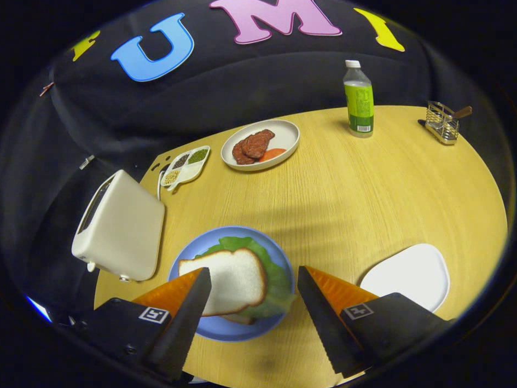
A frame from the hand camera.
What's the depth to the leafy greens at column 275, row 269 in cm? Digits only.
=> 20.6
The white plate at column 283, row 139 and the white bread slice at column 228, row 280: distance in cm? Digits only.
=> 37.6
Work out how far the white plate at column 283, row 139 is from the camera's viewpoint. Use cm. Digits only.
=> 42.8
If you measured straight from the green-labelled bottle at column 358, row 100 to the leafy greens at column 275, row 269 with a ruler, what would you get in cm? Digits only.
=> 37.5
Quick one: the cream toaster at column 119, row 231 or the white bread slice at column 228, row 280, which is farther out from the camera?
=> cream toaster
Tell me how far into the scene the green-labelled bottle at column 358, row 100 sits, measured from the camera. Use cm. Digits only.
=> 26.8
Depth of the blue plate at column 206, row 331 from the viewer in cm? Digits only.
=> 16.9
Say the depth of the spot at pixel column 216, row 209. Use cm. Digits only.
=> 34.7
